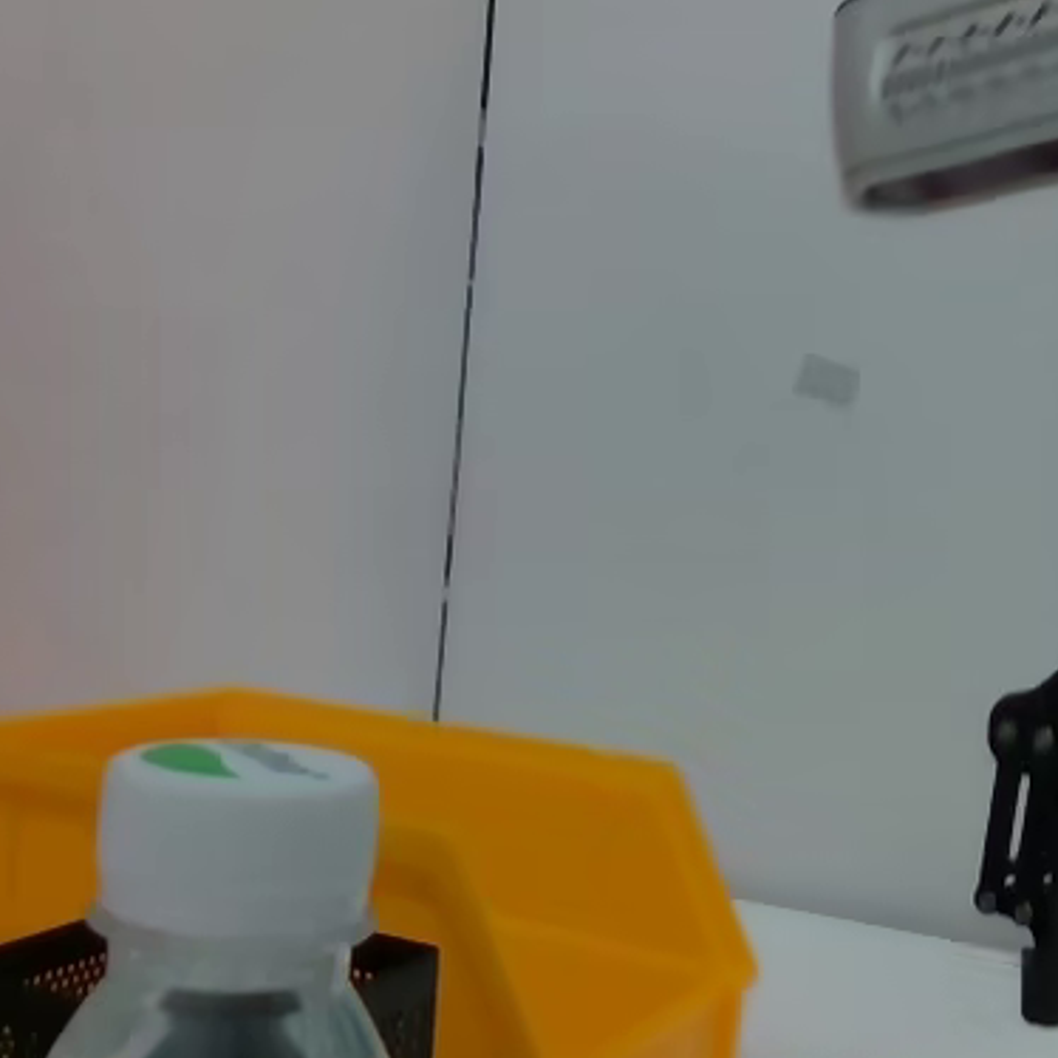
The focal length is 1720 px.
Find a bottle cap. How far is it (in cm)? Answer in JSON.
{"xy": [233, 838], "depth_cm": 18.7}
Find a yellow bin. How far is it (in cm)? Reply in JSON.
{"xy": [553, 864], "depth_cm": 55.1}
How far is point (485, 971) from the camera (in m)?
0.419
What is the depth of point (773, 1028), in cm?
66.7
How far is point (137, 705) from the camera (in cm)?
57.1
